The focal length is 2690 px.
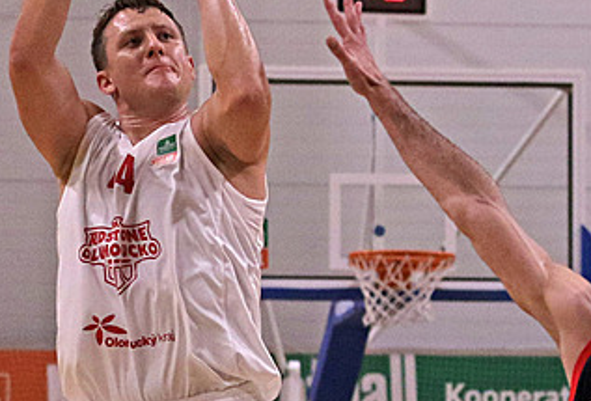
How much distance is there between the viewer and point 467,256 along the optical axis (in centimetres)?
2003

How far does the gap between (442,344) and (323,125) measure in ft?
6.99

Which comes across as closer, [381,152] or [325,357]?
[325,357]

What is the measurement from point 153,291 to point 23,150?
1640 cm

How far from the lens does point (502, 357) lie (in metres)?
22.1

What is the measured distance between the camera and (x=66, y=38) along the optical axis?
23348 mm

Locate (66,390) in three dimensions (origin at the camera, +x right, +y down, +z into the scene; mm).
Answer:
(-632, 524, 7452)

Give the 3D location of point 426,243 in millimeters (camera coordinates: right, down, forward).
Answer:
(1007, 331, 20775)

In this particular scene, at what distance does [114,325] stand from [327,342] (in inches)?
348

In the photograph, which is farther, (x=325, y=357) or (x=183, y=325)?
(x=325, y=357)

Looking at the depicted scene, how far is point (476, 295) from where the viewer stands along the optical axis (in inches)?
609

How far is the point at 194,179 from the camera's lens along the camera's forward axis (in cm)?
733

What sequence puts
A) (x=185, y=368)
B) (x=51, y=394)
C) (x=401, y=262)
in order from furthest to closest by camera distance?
(x=51, y=394) > (x=401, y=262) > (x=185, y=368)

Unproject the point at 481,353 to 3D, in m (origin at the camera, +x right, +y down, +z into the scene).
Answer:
(1.54, 1.27, 22.24)

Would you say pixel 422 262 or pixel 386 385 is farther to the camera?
pixel 386 385

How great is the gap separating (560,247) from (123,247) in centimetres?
1547

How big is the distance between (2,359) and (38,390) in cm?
42

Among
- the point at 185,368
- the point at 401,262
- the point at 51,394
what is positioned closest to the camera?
the point at 185,368

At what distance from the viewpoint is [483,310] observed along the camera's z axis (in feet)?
74.7

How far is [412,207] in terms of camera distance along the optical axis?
20591 millimetres

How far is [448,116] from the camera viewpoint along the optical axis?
22.7 m

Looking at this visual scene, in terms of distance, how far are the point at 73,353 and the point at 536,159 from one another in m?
15.6

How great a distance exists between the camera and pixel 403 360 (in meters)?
21.8
